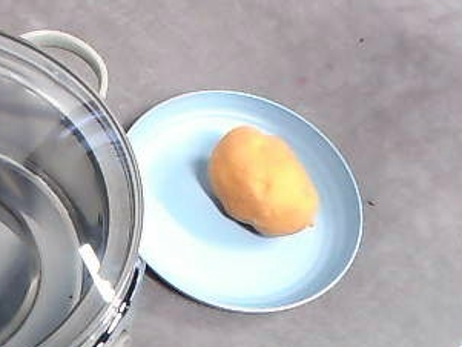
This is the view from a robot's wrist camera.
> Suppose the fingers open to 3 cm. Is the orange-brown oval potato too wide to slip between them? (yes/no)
yes
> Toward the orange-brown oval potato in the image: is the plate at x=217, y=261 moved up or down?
up
